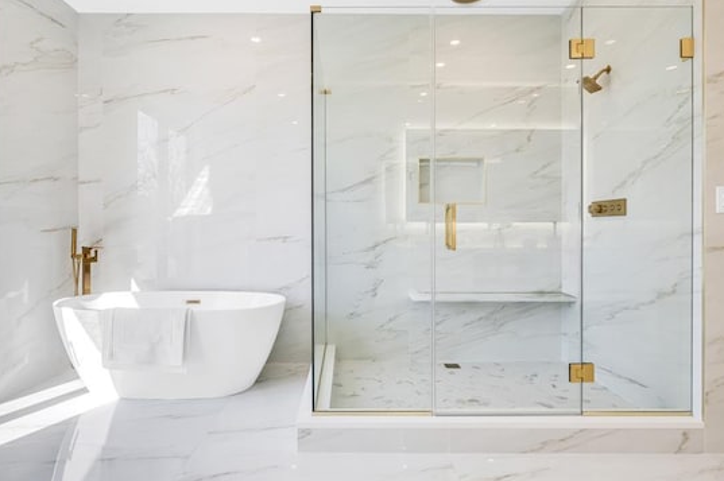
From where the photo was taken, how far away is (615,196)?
251 centimetres

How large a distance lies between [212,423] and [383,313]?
41.0 inches

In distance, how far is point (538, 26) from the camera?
89.0 inches

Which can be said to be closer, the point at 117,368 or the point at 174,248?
the point at 117,368

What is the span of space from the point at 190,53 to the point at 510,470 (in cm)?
329

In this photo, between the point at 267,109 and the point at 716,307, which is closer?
the point at 716,307

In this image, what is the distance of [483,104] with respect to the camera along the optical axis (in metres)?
2.24

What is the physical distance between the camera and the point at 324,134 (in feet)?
7.52

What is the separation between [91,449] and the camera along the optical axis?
2.15 m

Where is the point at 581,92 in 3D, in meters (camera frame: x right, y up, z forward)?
(1.01, 0.68, 2.30)

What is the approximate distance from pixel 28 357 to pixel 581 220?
3.26 meters

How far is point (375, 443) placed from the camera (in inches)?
84.2

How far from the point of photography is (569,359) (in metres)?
2.30

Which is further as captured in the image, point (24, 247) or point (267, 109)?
point (267, 109)

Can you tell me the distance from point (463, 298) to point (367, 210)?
59 centimetres

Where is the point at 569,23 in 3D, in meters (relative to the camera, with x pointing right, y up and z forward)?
(0.93, 0.97, 2.25)

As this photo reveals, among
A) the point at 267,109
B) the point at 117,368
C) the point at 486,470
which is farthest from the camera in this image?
the point at 267,109

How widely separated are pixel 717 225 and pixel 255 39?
300cm

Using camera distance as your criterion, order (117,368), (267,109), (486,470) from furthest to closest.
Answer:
(267,109) → (117,368) → (486,470)

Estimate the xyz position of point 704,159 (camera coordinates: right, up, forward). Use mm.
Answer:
(1442, 340, 2122)

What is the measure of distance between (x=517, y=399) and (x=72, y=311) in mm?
2379

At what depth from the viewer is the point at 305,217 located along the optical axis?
3533 millimetres

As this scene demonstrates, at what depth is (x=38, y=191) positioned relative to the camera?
3.10 m
